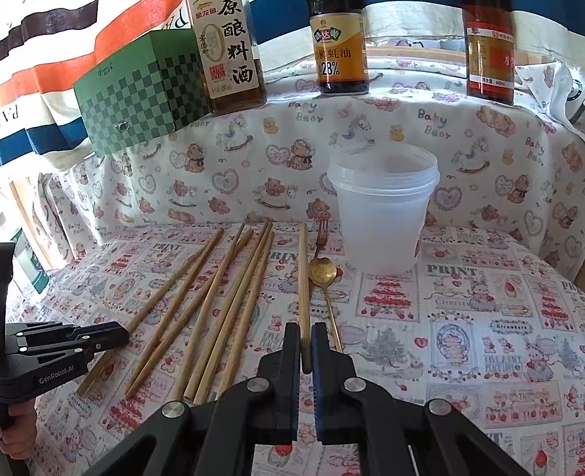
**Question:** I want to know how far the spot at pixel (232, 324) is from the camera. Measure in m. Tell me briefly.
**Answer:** Roughly 0.222 meters.

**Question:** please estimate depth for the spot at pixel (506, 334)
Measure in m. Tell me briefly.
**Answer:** About 0.162 meters.

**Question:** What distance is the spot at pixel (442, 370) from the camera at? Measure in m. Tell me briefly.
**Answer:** Roughly 0.155 meters.

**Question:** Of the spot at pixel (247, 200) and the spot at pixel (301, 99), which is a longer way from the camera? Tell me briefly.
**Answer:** The spot at pixel (247, 200) is deeper.

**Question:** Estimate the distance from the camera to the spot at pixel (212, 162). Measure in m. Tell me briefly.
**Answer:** The depth is 0.319 meters.

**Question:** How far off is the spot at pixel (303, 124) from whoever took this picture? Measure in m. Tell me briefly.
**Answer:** It's roughly 0.270 meters from the lens.

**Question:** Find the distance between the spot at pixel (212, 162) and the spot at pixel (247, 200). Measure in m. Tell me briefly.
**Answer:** Around 0.065 meters.

